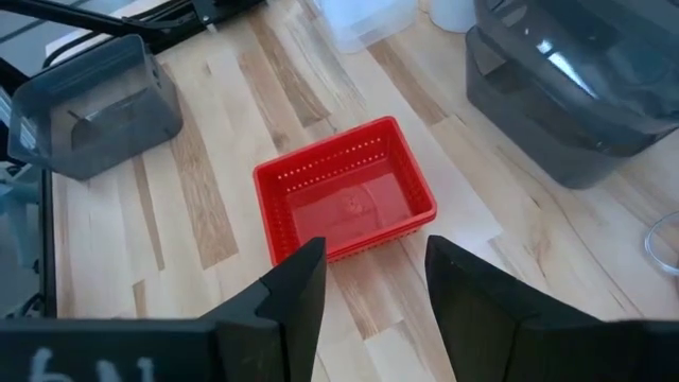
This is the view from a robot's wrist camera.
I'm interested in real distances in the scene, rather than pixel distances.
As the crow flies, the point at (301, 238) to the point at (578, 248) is 28 centimeters.
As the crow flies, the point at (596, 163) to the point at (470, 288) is 30 centimeters.
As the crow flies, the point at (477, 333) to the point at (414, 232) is 30 centimeters.
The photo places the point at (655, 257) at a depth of 31 centimeters.
